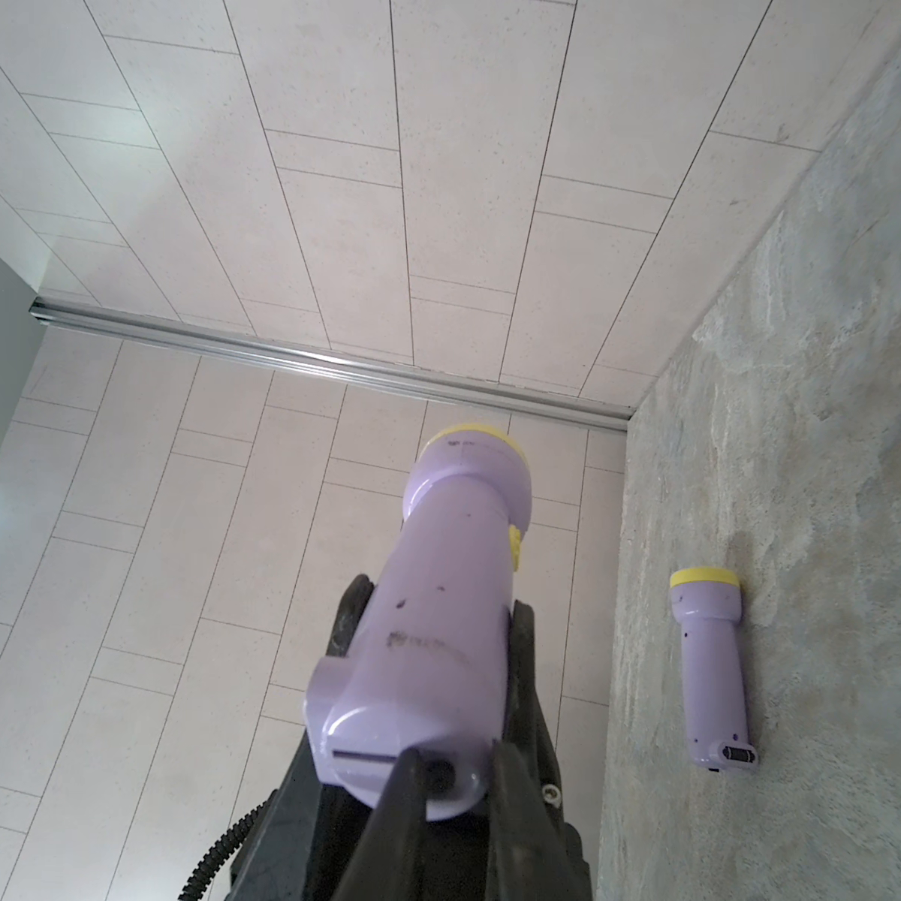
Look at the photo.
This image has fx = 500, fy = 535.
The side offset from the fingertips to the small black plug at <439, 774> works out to 0.3 centimetres to the left.
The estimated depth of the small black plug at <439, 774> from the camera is 9.6 centimetres.
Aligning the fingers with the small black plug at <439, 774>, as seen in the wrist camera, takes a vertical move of 0.2 centimetres down.
